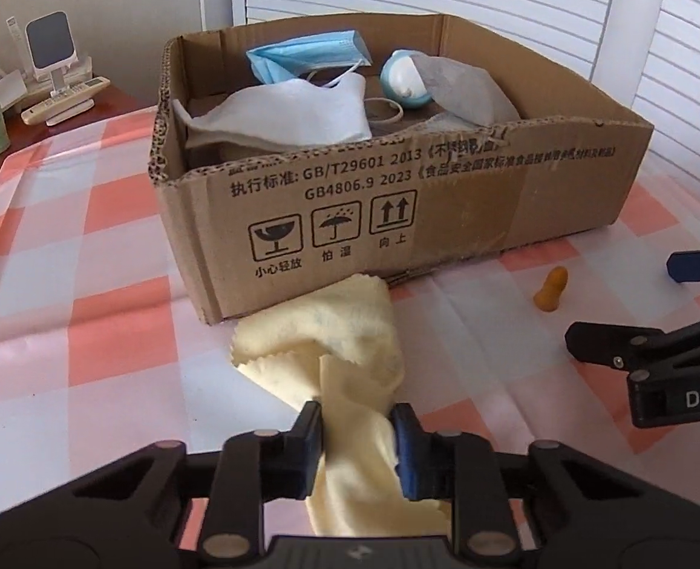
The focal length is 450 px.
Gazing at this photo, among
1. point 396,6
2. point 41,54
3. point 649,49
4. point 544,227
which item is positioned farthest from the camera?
point 396,6

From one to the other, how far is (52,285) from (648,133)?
0.342 metres

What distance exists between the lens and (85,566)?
4.7cm

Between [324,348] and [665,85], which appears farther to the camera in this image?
[665,85]

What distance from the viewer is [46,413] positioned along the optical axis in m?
0.160

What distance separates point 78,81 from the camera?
57.1 centimetres

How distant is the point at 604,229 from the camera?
0.256 metres

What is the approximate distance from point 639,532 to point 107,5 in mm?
982

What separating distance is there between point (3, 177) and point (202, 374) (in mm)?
301

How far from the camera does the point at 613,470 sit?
2.90 inches

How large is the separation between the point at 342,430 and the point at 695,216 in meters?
0.319

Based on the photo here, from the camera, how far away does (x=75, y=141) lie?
0.330 metres

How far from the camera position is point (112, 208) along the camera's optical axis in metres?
0.262

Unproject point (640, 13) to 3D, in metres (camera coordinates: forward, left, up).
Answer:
(0.312, -0.279, 0.270)

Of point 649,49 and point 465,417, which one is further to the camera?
point 649,49

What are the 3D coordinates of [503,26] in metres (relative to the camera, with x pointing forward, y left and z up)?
(0.473, -0.187, 0.323)

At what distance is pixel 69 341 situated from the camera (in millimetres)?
187

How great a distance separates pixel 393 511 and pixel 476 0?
0.576 metres

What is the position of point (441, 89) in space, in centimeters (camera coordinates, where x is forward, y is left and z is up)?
(27.6, -6.0, 13.0)

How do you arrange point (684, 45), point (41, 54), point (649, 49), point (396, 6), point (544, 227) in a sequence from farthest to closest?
point (396, 6), point (41, 54), point (649, 49), point (684, 45), point (544, 227)

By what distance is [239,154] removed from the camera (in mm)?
232

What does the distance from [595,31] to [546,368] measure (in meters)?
0.424
